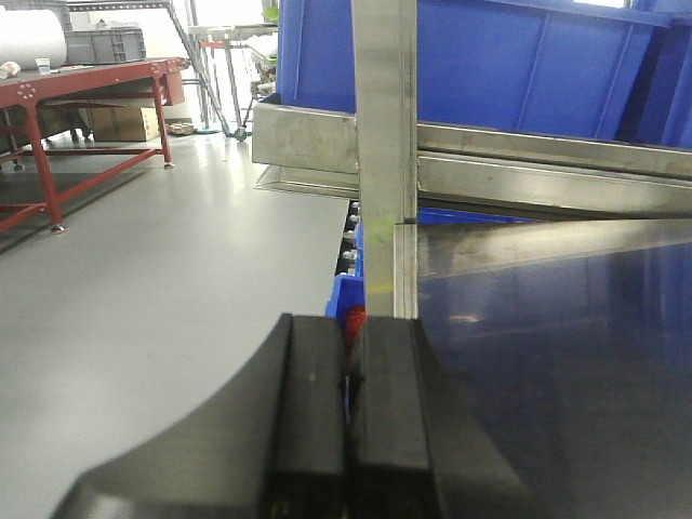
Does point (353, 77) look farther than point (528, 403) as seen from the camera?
Yes

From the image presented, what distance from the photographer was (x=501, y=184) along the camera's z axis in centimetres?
58.8

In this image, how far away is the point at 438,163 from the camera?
0.583 metres

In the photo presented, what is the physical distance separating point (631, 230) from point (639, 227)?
0.017m

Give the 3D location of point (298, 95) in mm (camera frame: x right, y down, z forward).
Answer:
(-46, -174, 665)

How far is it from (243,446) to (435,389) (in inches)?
1.35

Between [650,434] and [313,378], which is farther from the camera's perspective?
[650,434]

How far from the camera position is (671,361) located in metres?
0.353

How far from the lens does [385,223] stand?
596 millimetres

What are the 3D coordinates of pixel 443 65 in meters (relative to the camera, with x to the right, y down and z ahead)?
(0.131, -0.207, 0.653)

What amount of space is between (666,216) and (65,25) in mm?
3002

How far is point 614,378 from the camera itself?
13.13 inches

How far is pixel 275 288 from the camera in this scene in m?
2.209

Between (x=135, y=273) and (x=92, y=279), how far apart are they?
6.81 inches

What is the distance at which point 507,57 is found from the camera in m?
0.653

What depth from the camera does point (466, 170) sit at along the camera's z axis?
0.584 meters

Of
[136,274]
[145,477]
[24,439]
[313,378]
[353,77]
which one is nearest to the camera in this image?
[145,477]
